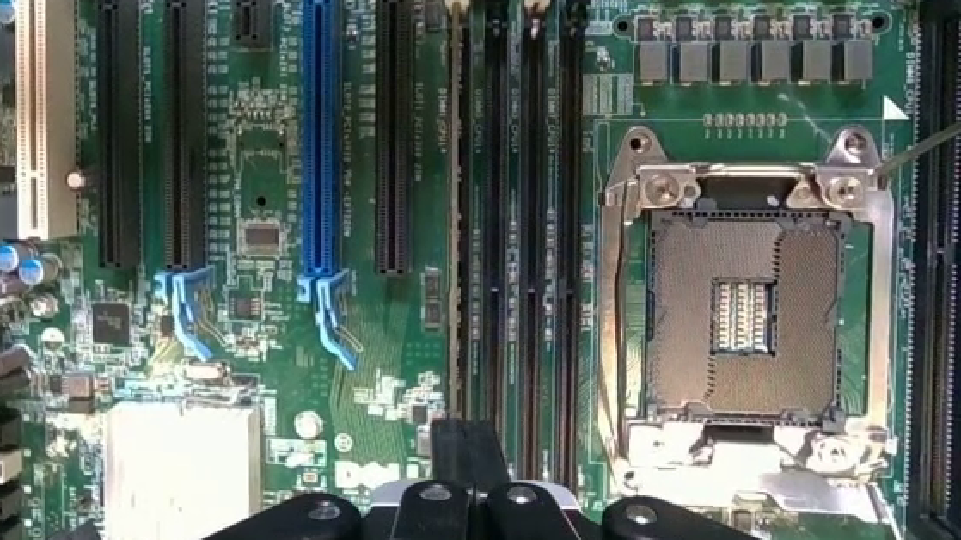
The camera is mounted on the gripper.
1. Across, is the CPU socket bigger than 6 inches?
No
2. Checking: how far is the CPU socket from my camera right now? No need to be exact. Answer in a sentence.
As far as I can tell, the CPU socket is 7 inches from the camera.
3. How far is the ram from me, looking through this camera? No need to be exact. Tell me briefly.
The depth of the ram is 7 inches.
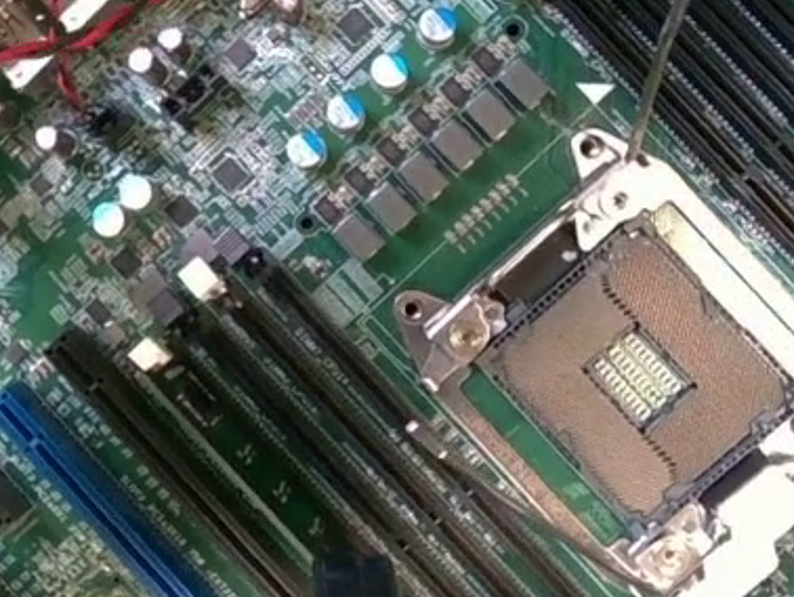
4. Across, is the empty CPU socket bigger than 3 inches?
No
5. Checking: how far is the empty CPU socket from my camera right now? No need to be exact. Answer in a sentence.
As far as I can tell, the empty CPU socket is 8 inches from the camera.
